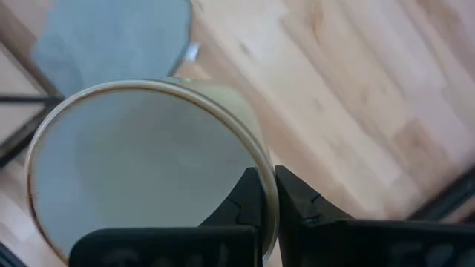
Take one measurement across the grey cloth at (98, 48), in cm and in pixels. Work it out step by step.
Real size ≈ 17.8 cm
Opposite edges: (33, 48), (185, 48)
Size in the image = 185 - 33 = 152 px
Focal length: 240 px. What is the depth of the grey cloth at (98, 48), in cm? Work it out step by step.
Depth = focal length * real size / size in the image = 240 * 17.8 / 152 = 28.1 cm
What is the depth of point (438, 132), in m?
0.321
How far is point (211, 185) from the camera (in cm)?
11.6
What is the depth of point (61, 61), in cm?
28.6
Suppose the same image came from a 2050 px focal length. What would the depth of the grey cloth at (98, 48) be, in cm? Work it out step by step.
Depth = focal length * real size / size in the image = 2050 * 17.8 / 152 = 240.1 cm
